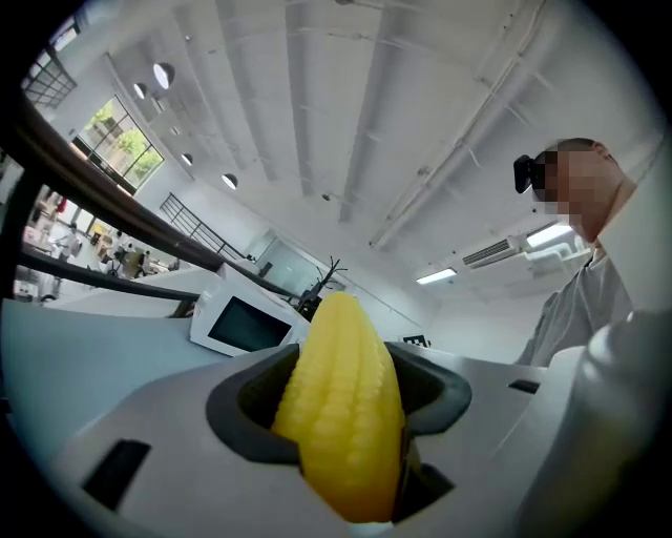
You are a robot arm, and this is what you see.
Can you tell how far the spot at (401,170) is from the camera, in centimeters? 237.1
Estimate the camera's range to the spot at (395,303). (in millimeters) 4353
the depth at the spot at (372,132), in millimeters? 2070
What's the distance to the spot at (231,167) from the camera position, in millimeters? 4982
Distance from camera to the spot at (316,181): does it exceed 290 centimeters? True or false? true
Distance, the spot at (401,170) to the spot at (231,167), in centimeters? 632.3
